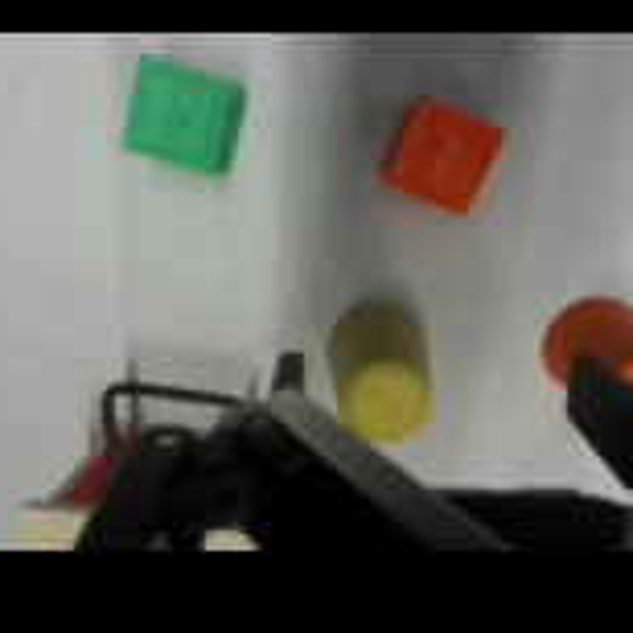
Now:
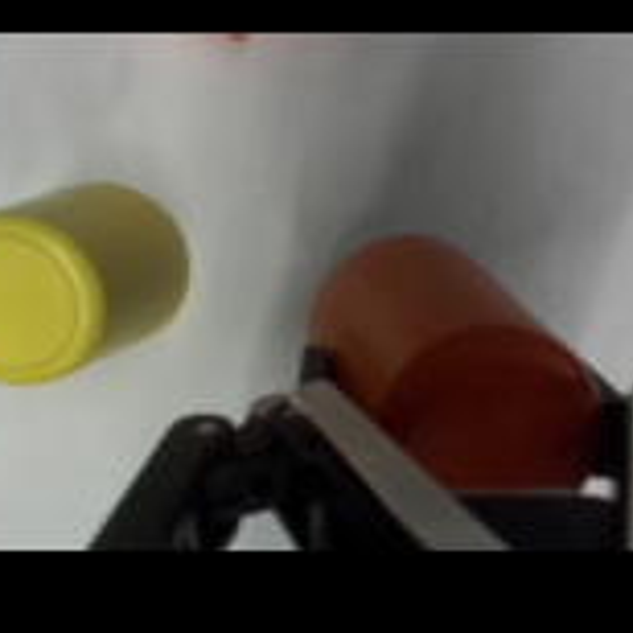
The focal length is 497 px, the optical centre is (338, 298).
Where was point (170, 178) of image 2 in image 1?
[411, 294]
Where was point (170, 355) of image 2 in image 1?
hidden
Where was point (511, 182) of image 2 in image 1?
[632, 257]
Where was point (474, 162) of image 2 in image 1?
[605, 249]
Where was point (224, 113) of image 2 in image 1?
[440, 250]
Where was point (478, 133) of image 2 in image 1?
[606, 231]
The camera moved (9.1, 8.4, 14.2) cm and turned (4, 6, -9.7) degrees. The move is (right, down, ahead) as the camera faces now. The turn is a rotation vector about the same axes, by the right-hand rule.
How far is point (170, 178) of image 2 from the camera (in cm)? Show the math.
Match in image 1: (411, 294)
Lens distortion: small
Corrected for the turn = (411, 294) rotated by (-4, -6, 9.7) degrees = (356, 336)
Parallax in x = 356 − 170 = 186 px
Pixels from centre = 356 − 338 = 18 px
Depth = (focal length × move right − pixels from centre × move ahead) / parallax = (497 × 9.1 − 18 × 14.2) / 186 = (4522.7 − 255.6) / 186 = 4267.1 / 186 = 22.9 cm
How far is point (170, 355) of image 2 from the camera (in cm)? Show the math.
Match in image 1: hidden, so can't triangulate
Estimated depth ≈ 24.6 cm
